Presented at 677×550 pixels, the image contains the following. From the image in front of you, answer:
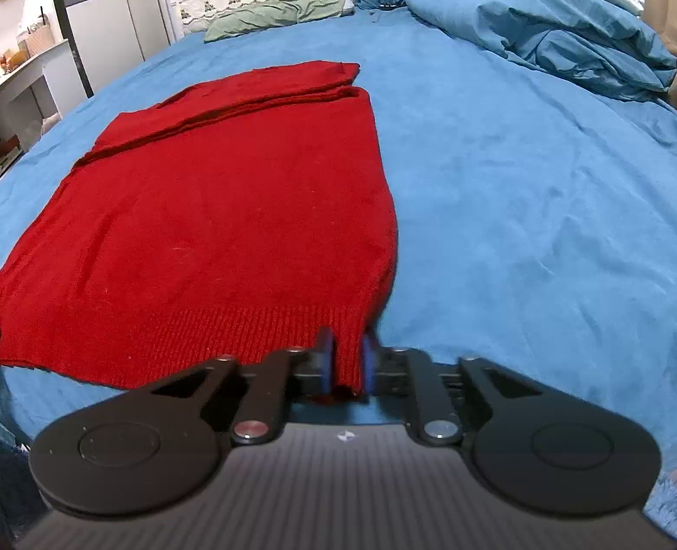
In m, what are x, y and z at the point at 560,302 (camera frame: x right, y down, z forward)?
(0.132, 0.017, 0.157)

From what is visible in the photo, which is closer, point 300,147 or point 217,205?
point 217,205

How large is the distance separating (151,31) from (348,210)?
6.213ft

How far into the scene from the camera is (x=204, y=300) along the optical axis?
17.3 centimetres

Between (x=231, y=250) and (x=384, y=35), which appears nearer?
(x=231, y=250)

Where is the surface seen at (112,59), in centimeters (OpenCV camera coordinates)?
(-113.1, -106.0, 100.5)

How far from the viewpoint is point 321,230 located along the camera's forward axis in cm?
19.8

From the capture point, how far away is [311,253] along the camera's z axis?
0.187 m

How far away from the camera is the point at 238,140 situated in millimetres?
315

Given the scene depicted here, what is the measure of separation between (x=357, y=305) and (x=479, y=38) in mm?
600

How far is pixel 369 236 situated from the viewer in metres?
0.188

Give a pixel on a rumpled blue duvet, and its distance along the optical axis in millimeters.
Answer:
(569, 45), 336 millimeters

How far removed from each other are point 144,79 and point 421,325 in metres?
1.075

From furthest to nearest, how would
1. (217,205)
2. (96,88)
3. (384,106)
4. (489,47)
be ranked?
(96,88) → (489,47) → (384,106) → (217,205)

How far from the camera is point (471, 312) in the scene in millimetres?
166

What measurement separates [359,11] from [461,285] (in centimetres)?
143.7

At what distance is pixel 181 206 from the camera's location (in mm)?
233

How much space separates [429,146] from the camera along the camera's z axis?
0.925 feet
